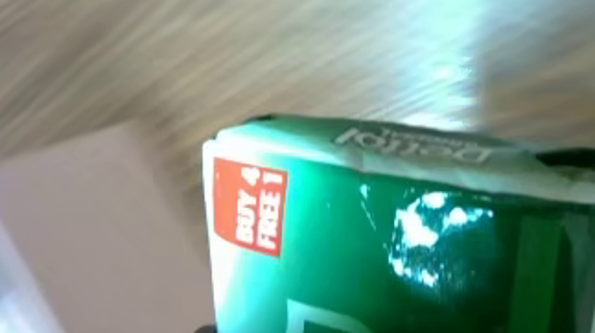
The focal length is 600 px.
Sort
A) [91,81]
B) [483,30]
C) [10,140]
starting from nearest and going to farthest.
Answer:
1. [483,30]
2. [91,81]
3. [10,140]

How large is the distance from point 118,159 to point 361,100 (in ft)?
0.345

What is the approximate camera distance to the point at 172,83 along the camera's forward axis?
0.288 metres

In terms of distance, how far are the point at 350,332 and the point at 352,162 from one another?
0.067 ft

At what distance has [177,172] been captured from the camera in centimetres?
29.4

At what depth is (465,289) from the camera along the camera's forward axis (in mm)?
63

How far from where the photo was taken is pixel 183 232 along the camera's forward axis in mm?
282

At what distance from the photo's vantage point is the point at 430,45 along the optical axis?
0.770 ft

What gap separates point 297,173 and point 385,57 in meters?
0.184

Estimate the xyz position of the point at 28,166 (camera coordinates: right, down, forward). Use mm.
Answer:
(-93, 0, 225)

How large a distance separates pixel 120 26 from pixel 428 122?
15.2 cm

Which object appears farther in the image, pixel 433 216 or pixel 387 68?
pixel 387 68

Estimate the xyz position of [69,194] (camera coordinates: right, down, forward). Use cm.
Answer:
(-8.3, 1.0, 23.6)

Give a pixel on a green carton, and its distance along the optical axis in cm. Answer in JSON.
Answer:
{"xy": [408, 311], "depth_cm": 6.7}

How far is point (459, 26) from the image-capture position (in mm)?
228

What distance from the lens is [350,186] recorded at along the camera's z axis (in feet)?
0.218

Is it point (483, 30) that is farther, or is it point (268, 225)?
point (483, 30)

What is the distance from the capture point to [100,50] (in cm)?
29.9
